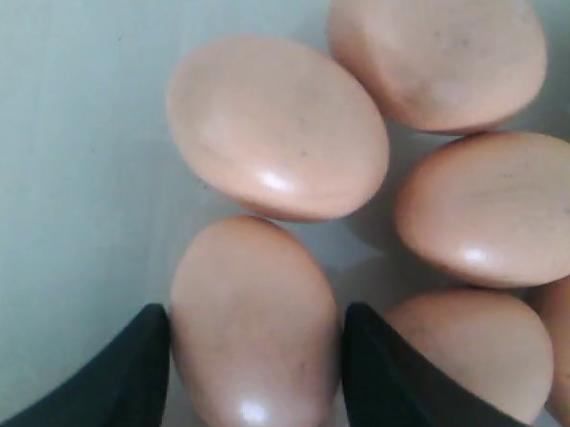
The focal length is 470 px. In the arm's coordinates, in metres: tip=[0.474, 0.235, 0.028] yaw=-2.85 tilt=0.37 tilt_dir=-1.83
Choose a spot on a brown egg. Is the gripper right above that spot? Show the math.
Brown egg: pixel (273, 122)
Where the gripper would land: (257, 337)
Offset right in the image: about 0.000 m
Offset up in the image: about 0.052 m
Image right, in the arm's axes = (cos(yaw), sin(yaw)) = (cos(-2.85), sin(-2.85)) = (-0.958, -0.287)
Image up, in the arm's axes = (-sin(yaw), cos(yaw)) = (0.287, -0.958)
Move = offset right * image right + offset up * image up = 0.000 * (-0.958, -0.287) + 0.052 * (0.287, -0.958) = (0.015, -0.050) m
New position = tip + move = (0.474, 0.235) + (0.015, -0.050) = (0.489, 0.185) m
Distance to move = sqrt(0.015^2 + (-0.050)^2) = 0.052 m
Lined up (within 0.02 m)? 0.052 >= 0.02, so no
